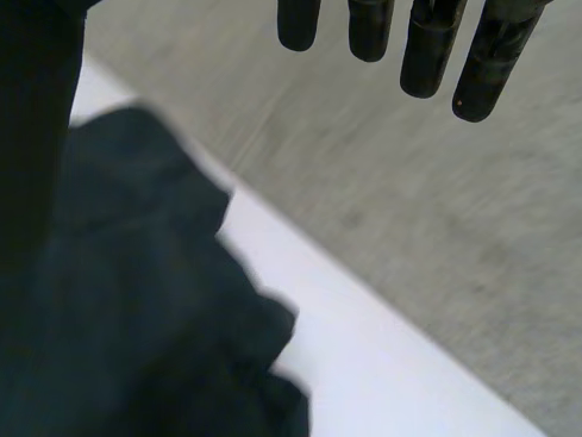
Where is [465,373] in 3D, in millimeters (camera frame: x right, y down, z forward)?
(258, 228, 694)

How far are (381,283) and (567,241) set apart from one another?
0.25 metres

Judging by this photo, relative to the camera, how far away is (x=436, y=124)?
64.7 centimetres

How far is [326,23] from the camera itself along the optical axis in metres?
0.67

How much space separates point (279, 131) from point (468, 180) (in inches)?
11.22

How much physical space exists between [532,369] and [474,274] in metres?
0.16

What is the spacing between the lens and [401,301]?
0.71 m

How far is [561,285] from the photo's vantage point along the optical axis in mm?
628

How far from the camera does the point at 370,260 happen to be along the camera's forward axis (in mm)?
714

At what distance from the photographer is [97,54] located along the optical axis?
2.697ft

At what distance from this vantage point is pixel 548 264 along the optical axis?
2.066ft

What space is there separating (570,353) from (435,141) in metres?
0.34

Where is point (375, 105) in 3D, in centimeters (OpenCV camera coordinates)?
(11.9, -16.0, 67.1)

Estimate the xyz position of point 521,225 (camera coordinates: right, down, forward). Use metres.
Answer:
(0.308, 0.010, 0.633)

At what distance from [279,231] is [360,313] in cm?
17.4

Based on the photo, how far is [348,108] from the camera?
2.248 ft

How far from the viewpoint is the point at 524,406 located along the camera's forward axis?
26.45 inches

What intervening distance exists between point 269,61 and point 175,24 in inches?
7.01
